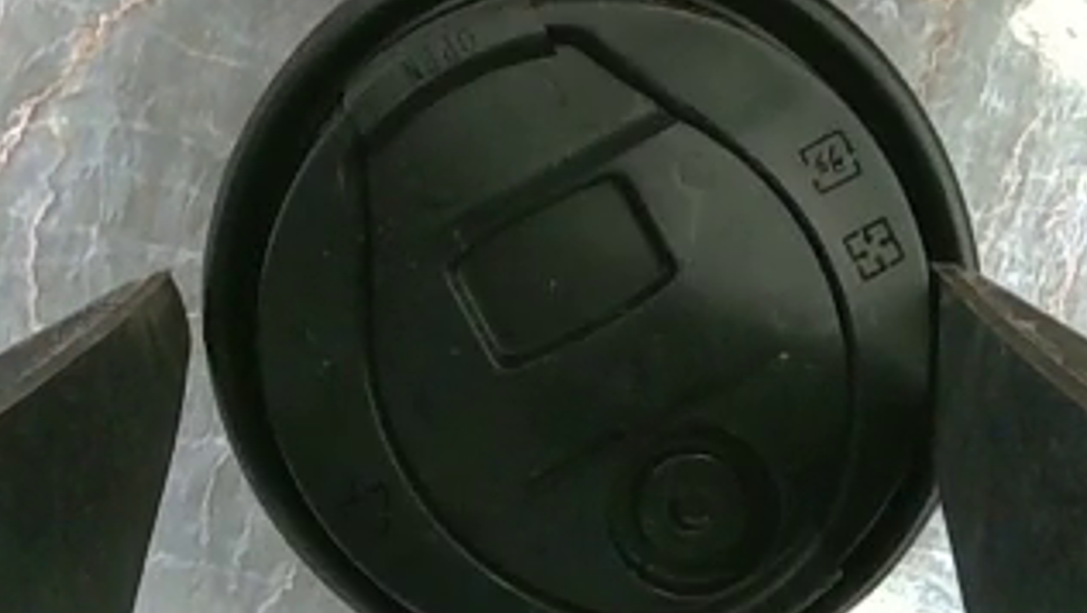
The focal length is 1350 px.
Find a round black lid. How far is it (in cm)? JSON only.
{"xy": [586, 218], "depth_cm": 14.2}
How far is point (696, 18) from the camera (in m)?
0.141
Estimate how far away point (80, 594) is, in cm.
11.7
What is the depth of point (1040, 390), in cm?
11.1
